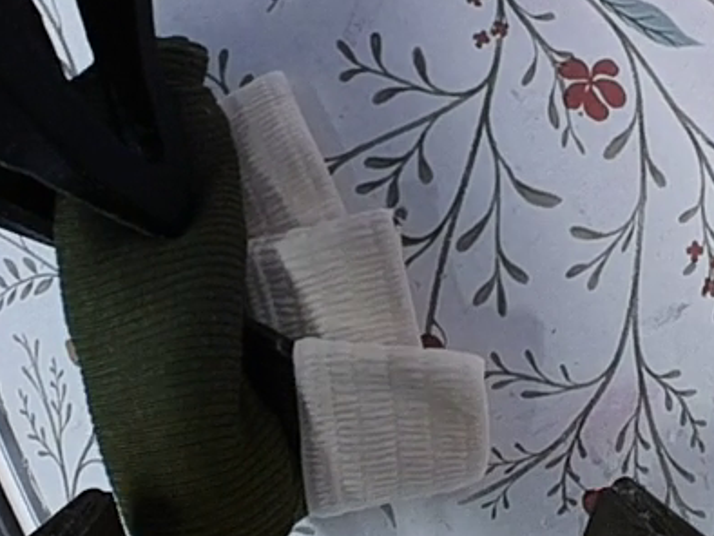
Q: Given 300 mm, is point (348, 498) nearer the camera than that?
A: yes
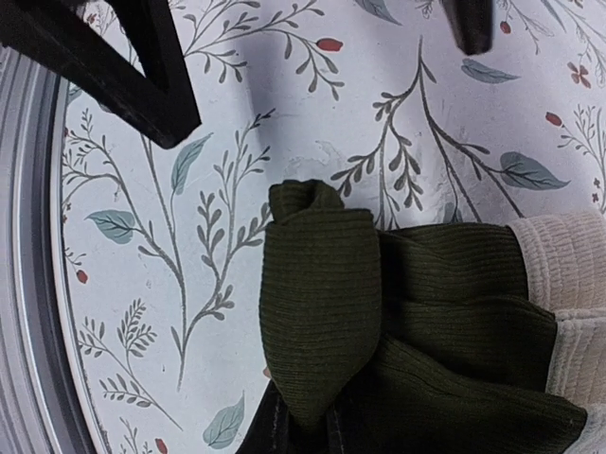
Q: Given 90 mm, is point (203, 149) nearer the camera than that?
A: no
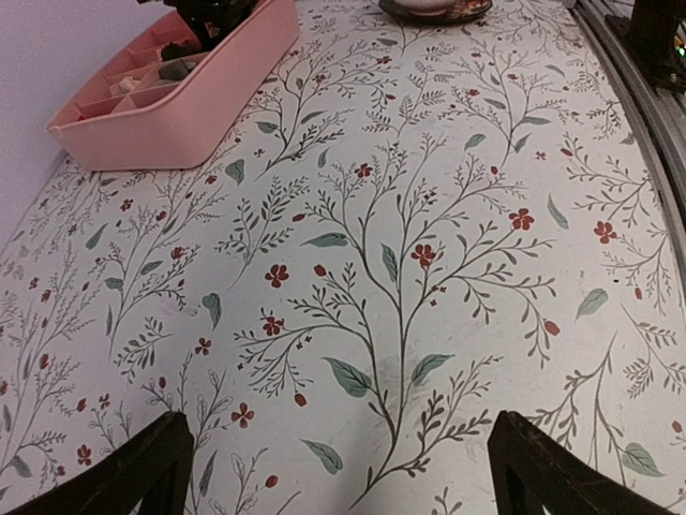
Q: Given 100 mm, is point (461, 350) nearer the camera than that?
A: no
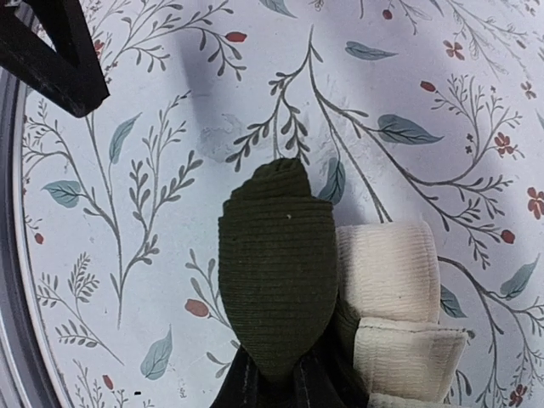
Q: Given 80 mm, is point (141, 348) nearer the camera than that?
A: no
